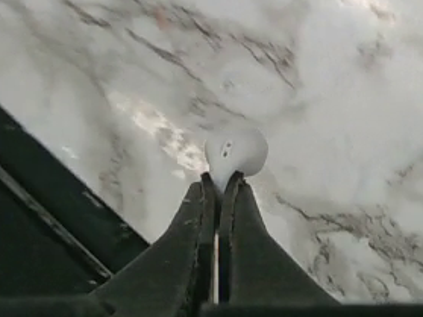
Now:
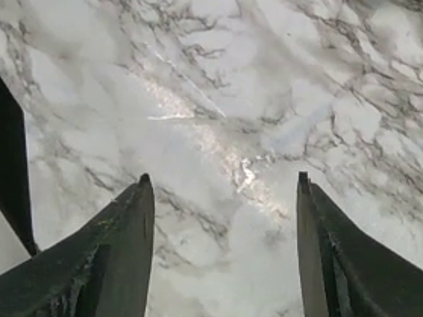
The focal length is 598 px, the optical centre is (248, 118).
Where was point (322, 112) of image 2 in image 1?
out of view
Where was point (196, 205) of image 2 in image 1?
[237, 24]
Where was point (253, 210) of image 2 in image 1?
[331, 13]
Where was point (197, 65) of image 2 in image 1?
out of view
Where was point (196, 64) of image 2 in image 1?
out of view
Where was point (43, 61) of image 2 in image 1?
out of view
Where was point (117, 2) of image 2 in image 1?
out of view
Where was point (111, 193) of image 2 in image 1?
[107, 30]
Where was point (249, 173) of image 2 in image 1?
out of view
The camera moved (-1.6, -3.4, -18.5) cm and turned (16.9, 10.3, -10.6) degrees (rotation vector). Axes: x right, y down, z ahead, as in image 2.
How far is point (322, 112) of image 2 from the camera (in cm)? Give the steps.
Same point in image 1: out of view, so can't triangulate
Estimated depth ≈ 49.2 cm
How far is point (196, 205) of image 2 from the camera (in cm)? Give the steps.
Same point in image 1: (237, 24)
Lens distortion: small
Without the rotation = (237, 24) rotated by (-16.9, -10.3, 10.6) degrees = (129, 190)
Parallax in x = 129 - 196 = -67 px
Pixels from centre = 129 - 248 = -119 px
Depth = (focal length * move right - pixels from centre * move ahead) / parallax = (598 * (-1.6) - (-119) * (-18.5)) / (-67) = (-956.8 - 2201.5) / (-67) = -3158.3 / (-67) = 47.1 cm
